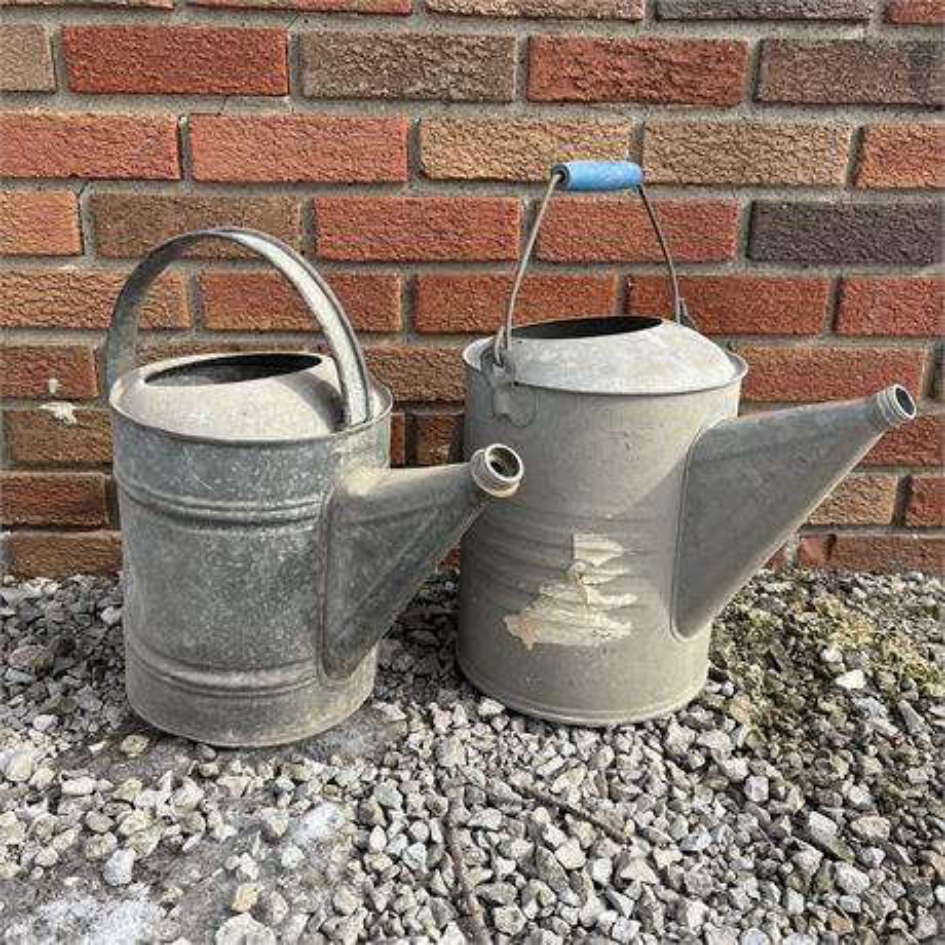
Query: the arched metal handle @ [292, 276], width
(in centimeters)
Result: I'd put it at 18.4 cm.
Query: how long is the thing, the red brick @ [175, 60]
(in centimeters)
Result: It's 19.0 cm long.
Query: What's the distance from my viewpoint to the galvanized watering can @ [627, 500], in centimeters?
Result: The depth is 130.1 cm.
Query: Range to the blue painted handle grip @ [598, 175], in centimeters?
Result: It's about 130.7 cm away.
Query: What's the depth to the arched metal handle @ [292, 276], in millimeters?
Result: About 1245 mm from the camera.
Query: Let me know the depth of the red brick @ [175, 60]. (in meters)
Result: Estimated at 1.426 m.
